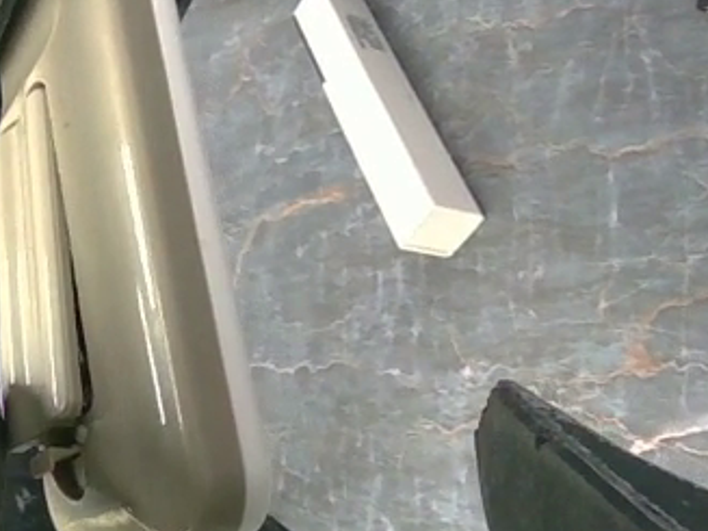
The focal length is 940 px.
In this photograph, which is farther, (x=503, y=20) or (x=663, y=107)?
(x=503, y=20)

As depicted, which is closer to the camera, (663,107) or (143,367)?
(143,367)

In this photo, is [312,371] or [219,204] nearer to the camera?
[312,371]

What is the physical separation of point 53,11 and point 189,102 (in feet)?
0.097

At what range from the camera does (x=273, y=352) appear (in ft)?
1.599

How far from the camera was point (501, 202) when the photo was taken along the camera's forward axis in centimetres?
37.4

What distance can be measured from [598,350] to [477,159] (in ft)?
0.324

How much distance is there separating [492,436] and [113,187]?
68mm

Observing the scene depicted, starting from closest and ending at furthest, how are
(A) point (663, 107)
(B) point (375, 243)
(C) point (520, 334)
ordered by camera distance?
(A) point (663, 107), (C) point (520, 334), (B) point (375, 243)

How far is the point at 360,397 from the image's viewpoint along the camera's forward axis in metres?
0.426

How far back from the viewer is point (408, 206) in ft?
1.226

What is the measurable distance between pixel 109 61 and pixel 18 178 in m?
0.028

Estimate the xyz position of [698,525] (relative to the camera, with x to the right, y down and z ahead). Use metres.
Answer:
(0.032, 0.025, 0.091)

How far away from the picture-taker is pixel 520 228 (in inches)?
14.33

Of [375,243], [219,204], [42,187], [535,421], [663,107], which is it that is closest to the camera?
[535,421]

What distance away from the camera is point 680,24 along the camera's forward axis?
0.321m

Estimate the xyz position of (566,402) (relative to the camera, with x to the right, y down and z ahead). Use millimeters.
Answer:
(73, 48, 336)

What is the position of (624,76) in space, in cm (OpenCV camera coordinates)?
(9.2, -6.5, 33.5)

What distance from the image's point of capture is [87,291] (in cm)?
13.9

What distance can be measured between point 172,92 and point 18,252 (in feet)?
0.123

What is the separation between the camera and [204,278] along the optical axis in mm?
135

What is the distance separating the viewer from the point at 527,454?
12.5cm

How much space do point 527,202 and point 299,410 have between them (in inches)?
6.49
